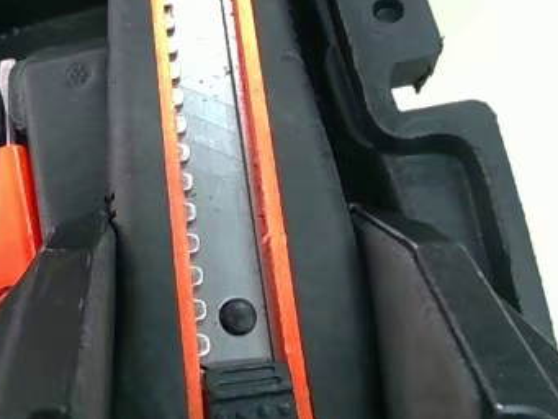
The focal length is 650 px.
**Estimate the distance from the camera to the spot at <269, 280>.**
8.6cm

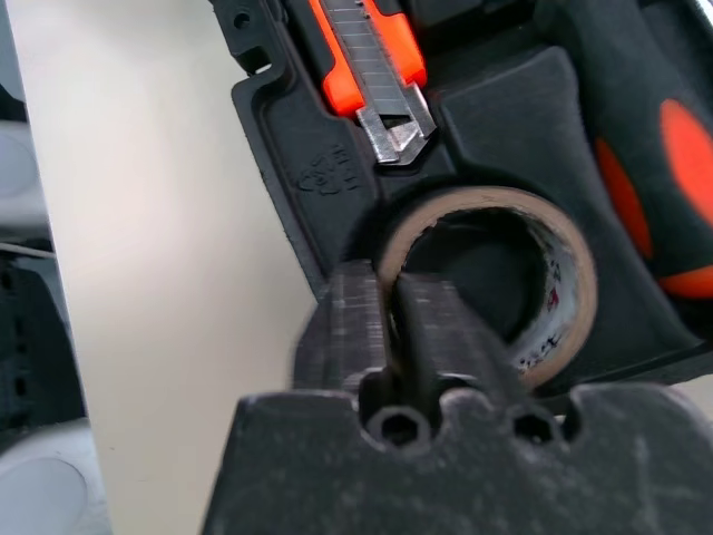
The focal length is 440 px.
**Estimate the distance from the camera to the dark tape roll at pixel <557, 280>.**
9.9cm

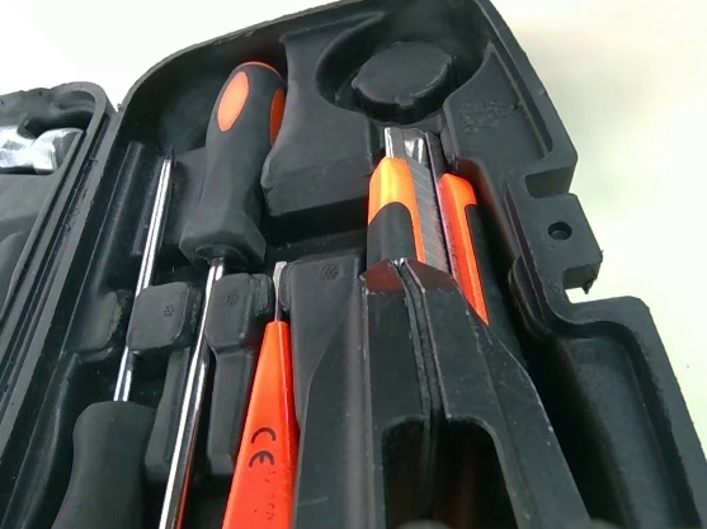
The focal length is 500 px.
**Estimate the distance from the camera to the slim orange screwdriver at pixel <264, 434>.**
10.3cm

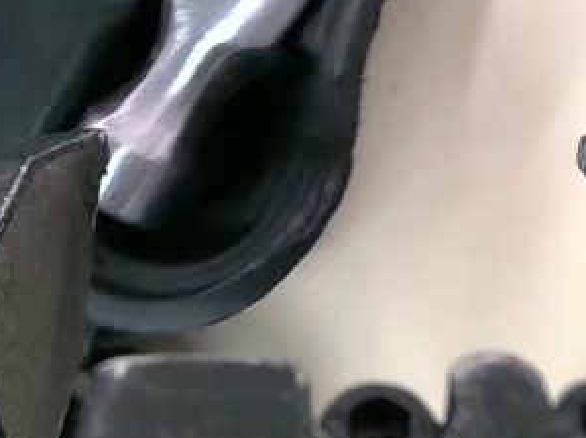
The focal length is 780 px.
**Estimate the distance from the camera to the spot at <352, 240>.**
13.5cm

